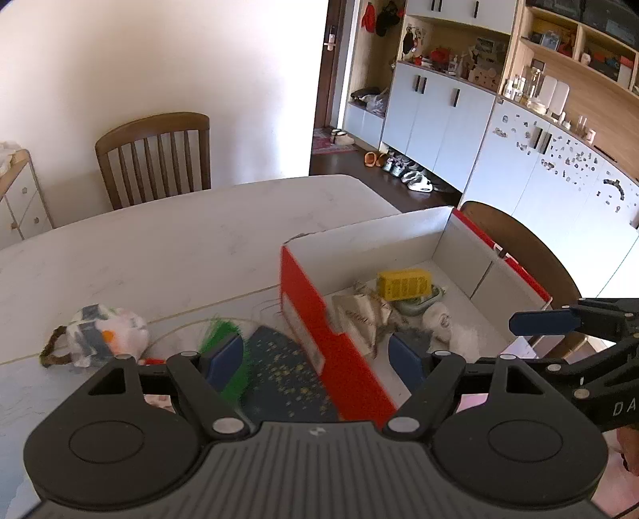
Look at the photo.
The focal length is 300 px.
The camera depth at the dark blue speckled pouch located at (284, 371) is 12.6 in.
The camera depth at the spot at (398, 195) is 88.3 in.
The camera depth at the yellow block located at (405, 284) is 14.5 in.
The camera depth at the red box located at (308, 304) is 11.3 in.
The camera depth at the table located at (192, 248) is 17.7 in.
